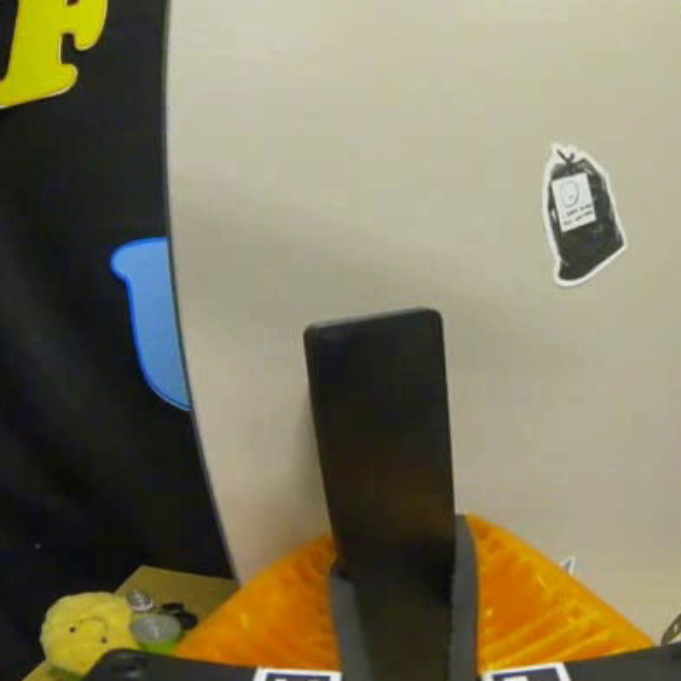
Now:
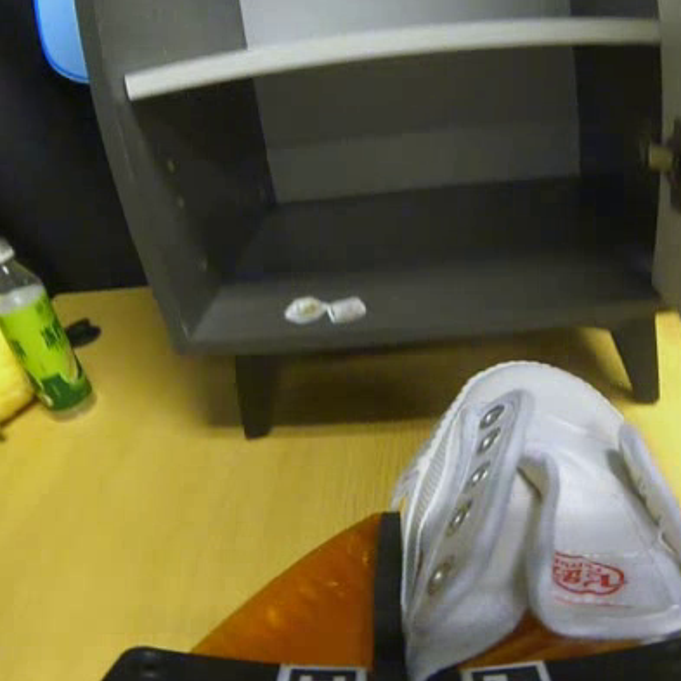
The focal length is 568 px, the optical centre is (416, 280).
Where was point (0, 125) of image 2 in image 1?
[94, 414]
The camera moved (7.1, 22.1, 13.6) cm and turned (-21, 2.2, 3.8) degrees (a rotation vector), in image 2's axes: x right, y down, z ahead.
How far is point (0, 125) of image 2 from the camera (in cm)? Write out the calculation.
Match in image 1: (94, 414)
Lens distortion: too large to triangulate
Estimated depth: about 57.0 cm
